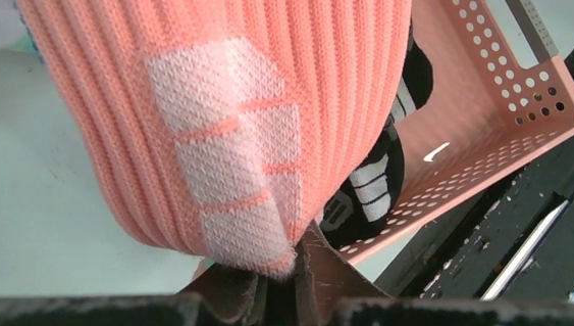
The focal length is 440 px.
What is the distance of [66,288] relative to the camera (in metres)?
0.343

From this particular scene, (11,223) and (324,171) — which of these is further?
(11,223)

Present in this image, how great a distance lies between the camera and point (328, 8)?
8.7 centimetres

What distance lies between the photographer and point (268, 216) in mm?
90

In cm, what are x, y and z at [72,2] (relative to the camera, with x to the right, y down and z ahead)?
(-3.5, -2.6, 7.1)

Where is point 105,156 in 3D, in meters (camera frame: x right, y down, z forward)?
(-0.037, -0.001, 0.089)

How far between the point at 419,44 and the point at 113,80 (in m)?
0.404

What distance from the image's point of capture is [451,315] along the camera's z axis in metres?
0.033

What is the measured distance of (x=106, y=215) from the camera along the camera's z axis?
0.357m

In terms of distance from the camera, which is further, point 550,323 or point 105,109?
point 105,109

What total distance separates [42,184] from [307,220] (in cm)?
32.1

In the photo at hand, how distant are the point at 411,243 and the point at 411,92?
0.464ft

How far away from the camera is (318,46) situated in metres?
0.089

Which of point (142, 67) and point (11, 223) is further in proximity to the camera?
point (11, 223)

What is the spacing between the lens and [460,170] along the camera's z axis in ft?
1.314

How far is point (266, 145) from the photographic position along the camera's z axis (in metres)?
0.088

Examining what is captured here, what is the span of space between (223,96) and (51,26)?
3.1 centimetres

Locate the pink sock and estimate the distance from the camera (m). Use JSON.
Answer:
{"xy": [231, 102], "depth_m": 0.081}
